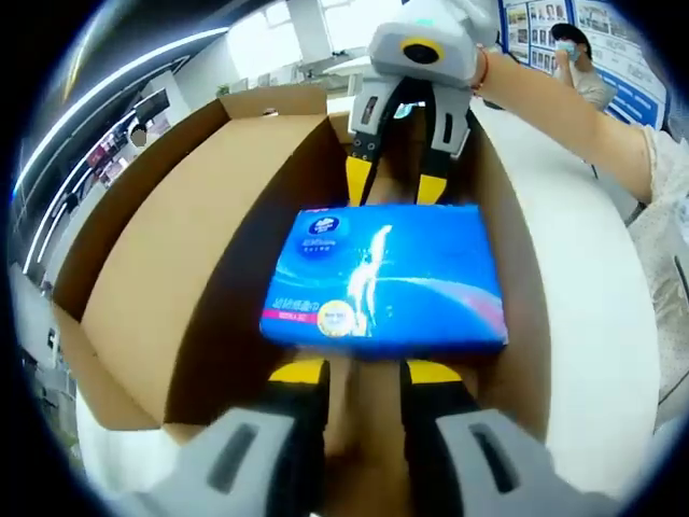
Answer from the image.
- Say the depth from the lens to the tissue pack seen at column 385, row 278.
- roughly 12.1 centimetres
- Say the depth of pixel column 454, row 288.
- roughly 11.1 centimetres
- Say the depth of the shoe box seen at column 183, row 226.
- roughly 11.9 centimetres
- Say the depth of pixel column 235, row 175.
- roughly 14.8 centimetres
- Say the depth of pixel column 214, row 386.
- roughly 9.3 centimetres
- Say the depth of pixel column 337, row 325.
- roughly 11.3 centimetres
